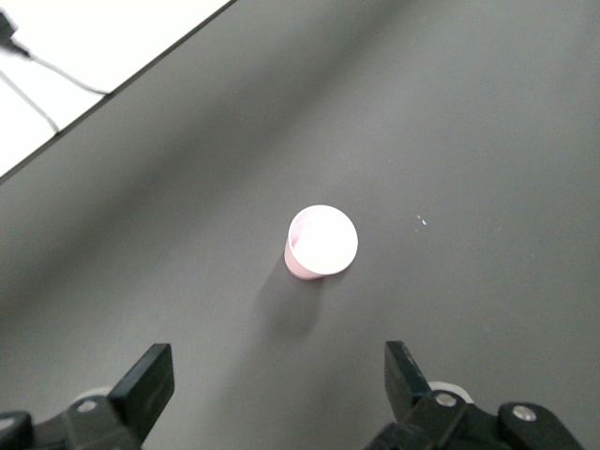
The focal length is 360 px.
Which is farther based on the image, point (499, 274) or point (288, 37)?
point (288, 37)

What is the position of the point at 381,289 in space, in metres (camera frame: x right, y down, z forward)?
(0.101, 0.079, 0.473)

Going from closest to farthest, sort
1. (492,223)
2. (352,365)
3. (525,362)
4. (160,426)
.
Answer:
(160,426)
(352,365)
(525,362)
(492,223)

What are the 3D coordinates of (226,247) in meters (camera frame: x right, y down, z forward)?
(-0.094, 0.023, 0.444)

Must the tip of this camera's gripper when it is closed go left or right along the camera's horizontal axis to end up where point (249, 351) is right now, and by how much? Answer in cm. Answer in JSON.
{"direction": "left", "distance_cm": 5.0}

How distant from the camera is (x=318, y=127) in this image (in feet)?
1.739

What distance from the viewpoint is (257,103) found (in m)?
0.521

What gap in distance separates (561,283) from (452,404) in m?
0.558

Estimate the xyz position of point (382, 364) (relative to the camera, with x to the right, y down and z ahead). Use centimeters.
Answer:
(9.6, 16.5, 44.2)

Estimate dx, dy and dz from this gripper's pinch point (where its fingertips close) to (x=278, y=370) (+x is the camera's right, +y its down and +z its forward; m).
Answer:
(-0.017, 0.099, 0.248)

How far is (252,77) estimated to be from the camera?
53.3 centimetres

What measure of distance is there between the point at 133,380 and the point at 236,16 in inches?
23.13

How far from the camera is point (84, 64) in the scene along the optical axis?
482mm

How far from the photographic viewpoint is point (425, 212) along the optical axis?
0.526 m

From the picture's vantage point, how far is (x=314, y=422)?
1.324 ft

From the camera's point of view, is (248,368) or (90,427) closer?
(90,427)

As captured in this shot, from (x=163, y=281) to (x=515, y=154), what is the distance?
57.8 centimetres

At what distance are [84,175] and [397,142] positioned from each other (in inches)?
16.88

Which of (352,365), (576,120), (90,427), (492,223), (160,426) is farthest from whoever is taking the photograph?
(576,120)

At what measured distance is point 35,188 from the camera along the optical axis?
41.6 cm

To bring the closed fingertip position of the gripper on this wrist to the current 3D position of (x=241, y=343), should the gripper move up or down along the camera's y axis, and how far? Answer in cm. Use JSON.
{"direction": "down", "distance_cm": 6.8}

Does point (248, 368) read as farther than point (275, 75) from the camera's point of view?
No

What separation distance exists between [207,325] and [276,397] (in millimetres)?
111

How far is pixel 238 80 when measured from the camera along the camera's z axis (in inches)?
20.74

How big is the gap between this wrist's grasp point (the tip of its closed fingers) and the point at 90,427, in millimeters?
84

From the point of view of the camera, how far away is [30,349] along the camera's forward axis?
0.366m

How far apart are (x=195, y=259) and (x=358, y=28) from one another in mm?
474
